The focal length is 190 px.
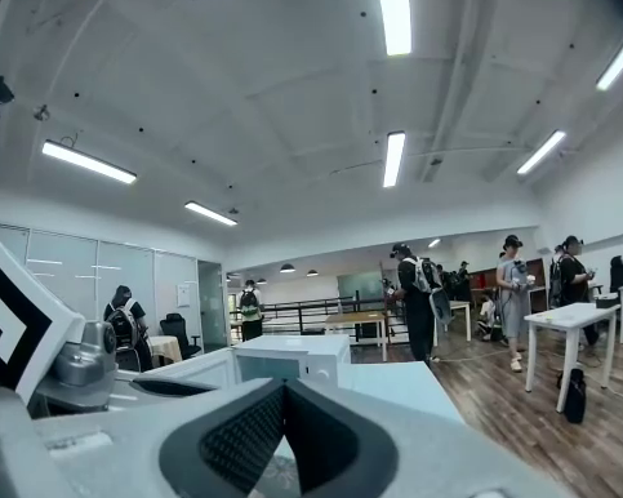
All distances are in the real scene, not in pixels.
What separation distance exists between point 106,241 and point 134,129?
1766 millimetres

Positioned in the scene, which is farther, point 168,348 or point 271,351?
point 168,348

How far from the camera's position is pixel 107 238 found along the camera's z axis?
213.3 cm

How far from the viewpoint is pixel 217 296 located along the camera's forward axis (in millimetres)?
4436

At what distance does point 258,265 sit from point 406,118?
164.08 inches

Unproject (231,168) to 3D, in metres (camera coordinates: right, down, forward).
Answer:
(-1.419, -1.523, 3.327)

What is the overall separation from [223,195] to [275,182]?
44.14 inches

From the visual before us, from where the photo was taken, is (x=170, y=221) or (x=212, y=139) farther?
(x=170, y=221)

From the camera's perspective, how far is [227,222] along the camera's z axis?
11.311ft

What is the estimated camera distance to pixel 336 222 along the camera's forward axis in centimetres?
435.9

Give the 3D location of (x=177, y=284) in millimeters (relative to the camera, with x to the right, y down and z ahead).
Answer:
(-2726, 654, 3350)

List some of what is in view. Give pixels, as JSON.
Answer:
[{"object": "microwave", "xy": [290, 360]}]

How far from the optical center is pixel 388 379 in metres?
0.786

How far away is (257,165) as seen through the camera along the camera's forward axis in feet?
11.246

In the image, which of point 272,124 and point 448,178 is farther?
point 448,178

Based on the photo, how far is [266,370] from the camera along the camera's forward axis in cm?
81.6

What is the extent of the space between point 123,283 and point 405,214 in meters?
5.490

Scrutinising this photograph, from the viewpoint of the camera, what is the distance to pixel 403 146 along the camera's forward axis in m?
2.141
